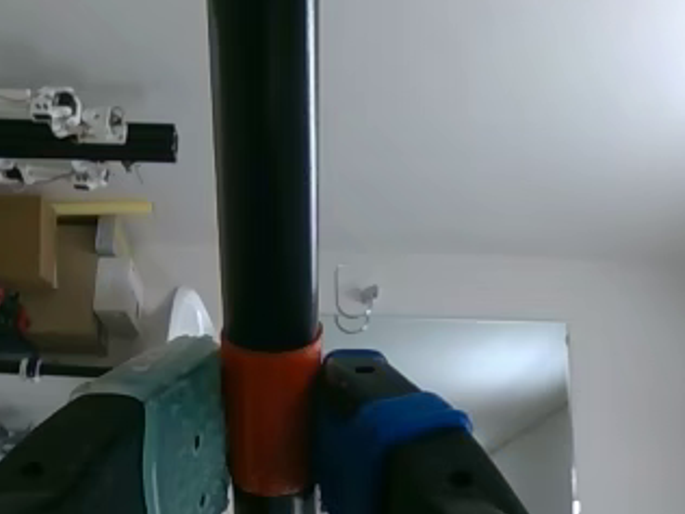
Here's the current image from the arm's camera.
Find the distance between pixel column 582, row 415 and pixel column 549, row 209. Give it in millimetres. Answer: 654 mm
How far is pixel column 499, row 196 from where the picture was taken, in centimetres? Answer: 238.0 cm
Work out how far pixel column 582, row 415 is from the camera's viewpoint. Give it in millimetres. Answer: 2572 mm
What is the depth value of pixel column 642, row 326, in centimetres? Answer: 267.2 cm
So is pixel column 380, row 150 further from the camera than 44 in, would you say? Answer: yes
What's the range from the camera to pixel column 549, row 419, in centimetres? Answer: 260.7 cm
